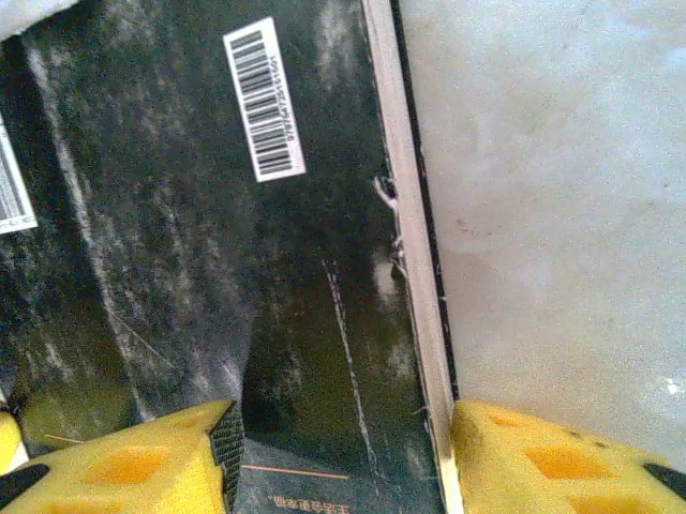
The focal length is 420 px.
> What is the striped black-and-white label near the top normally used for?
It is scanned to identify an item, for example when selling it or keeping track of stock.
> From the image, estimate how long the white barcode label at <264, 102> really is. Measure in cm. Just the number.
3.1
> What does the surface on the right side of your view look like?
Smooth, pale and whitish-grey
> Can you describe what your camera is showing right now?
A worn, dark book with a scuffed and scratched cover takes up much of the left and centre of the view, with a white barcode label near the top. Two yellow gripper fingers reach in from the bottom, one over the cover and one beside the book's edge. A pale surface fills the right side.
